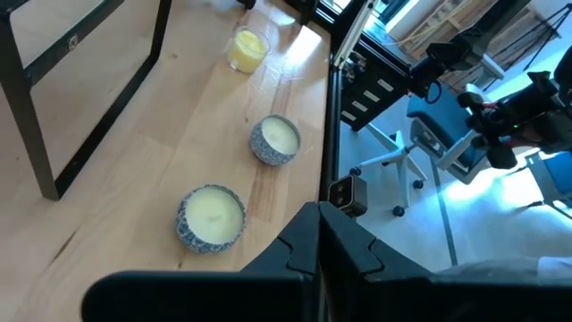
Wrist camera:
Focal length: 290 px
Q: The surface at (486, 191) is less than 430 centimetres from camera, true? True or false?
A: True
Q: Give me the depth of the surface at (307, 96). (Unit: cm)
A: Its depth is about 49.0 centimetres.
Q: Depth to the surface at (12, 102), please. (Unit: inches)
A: 5.5 inches or so.
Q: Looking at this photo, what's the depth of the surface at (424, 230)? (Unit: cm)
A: Maybe 187.5 centimetres.
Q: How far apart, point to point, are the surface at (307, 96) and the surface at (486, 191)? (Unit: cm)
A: 294.3 centimetres
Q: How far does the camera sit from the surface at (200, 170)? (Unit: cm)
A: The depth is 31.6 centimetres.
